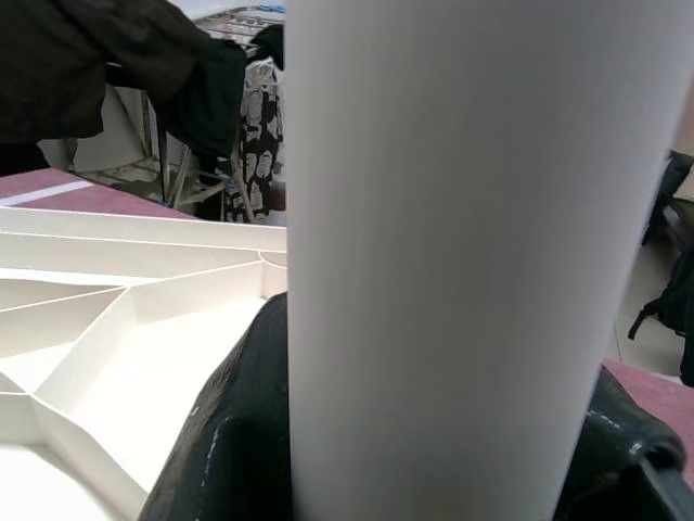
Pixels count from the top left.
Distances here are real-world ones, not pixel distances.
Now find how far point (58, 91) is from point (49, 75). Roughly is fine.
around 3 cm

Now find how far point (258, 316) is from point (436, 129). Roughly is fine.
around 5 cm

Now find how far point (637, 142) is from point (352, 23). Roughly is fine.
around 3 cm

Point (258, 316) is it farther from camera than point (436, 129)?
yep

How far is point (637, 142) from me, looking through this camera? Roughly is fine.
around 5 cm

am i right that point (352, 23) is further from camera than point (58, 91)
nope

